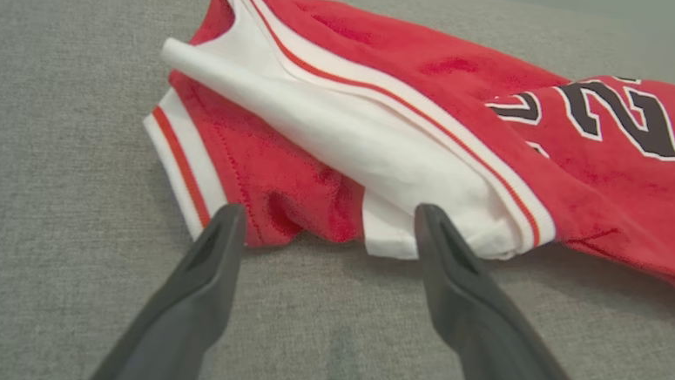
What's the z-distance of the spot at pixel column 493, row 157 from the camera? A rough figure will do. Close to 16 centimetres.
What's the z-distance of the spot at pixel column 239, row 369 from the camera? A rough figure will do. Close to 13 centimetres.
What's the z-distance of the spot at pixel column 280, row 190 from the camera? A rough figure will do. Close to 14 centimetres.
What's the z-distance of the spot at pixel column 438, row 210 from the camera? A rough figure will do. Close to 10 centimetres.
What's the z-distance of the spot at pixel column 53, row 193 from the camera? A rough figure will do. Close to 15 centimetres.
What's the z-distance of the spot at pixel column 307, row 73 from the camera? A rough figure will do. Close to 15 centimetres.
